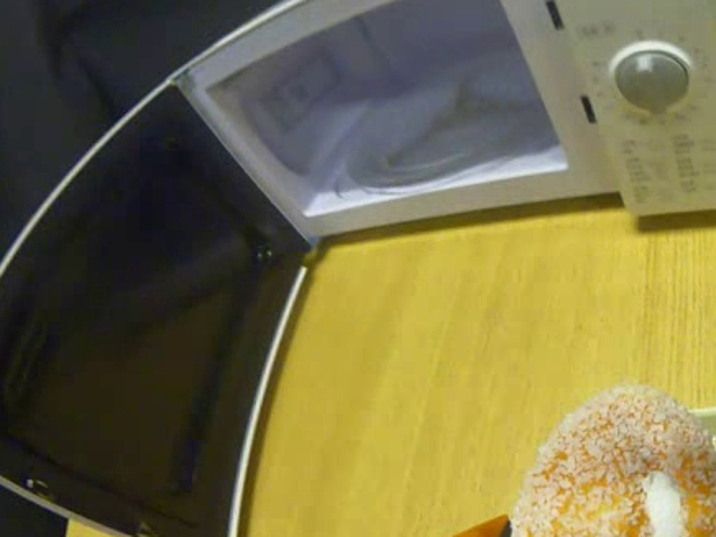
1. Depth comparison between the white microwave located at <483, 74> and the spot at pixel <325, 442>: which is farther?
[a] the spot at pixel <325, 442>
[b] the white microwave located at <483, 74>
[b]
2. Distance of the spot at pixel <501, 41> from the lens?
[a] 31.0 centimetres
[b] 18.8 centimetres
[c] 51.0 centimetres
[c]
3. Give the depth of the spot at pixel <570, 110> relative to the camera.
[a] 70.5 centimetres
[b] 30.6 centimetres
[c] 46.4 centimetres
[b]
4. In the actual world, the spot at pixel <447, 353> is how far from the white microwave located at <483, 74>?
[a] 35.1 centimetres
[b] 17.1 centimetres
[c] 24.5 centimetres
[a]
